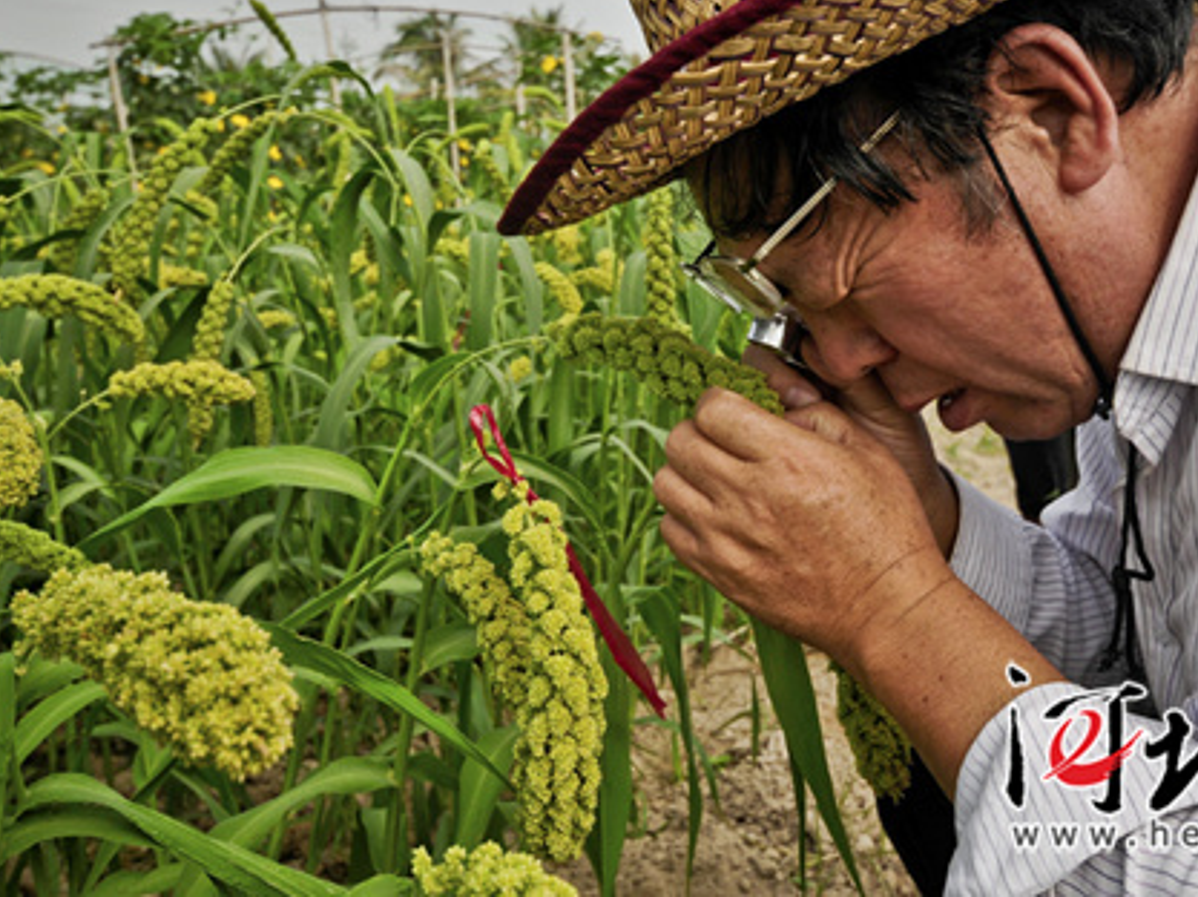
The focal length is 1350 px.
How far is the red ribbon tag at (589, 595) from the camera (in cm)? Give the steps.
Edges: (473, 407), (662, 718)
True size ≈ 12.4 cm
Size in pixels = sqrt((662 - 473)^2 + (718 - 407)^2) = 364 px
Depth = focal length * true size / size in pixels = 1350 * 12.4 / 364 = 46.0 cm
